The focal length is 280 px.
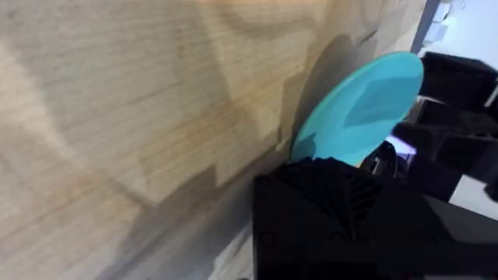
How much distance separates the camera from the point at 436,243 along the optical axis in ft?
0.350

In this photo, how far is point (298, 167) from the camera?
176mm

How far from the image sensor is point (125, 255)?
3.63 inches

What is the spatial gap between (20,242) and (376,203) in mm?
145

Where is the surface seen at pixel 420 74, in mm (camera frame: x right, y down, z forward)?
(117, -46, 191)

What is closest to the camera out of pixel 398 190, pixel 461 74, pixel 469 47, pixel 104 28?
pixel 104 28

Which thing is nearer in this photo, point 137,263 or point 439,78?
point 137,263

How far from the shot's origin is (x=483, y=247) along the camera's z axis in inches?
4.16

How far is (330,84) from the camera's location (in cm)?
20.9

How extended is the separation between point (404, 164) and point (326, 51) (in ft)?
4.019

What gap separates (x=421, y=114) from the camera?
184.8 cm

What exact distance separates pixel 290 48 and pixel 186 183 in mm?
81

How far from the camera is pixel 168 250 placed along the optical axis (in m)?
0.111

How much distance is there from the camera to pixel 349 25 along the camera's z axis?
0.645 feet

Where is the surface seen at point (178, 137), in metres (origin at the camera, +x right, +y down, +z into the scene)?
(-0.022, -0.002, 0.093)

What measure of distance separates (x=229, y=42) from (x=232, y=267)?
132mm

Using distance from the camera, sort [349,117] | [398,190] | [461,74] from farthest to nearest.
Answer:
[461,74]
[349,117]
[398,190]

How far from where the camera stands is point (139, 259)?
9.9cm

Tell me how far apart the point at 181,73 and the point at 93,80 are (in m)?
0.027

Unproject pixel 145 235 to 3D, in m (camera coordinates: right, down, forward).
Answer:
(-0.035, 0.032, 0.097)

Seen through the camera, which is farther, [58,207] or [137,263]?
[137,263]

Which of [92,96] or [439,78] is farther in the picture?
[439,78]
